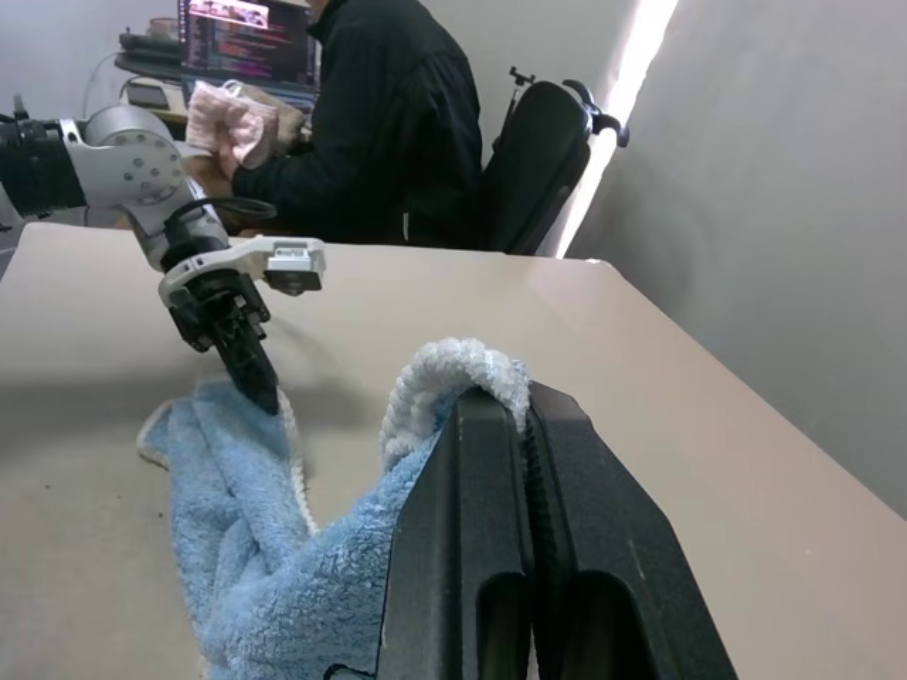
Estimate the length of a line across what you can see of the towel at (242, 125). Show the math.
Real size ≈ 16.8 cm
Opposite edges: (190, 106), (276, 139)
Size in the image = √((276 - 190)² + (139 - 106)²) = 92 px
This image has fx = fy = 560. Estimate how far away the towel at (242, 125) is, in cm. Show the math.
Depth = focal length × real size / size in the image = 560 × 16.8 / 92 = 102.3 cm
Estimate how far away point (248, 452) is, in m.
0.365
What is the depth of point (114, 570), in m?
0.309
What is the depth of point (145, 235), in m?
0.385
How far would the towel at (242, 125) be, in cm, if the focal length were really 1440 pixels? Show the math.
Depth = focal length × real size / size in the image = 1440 × 16.8 / 92 = 263.0 cm
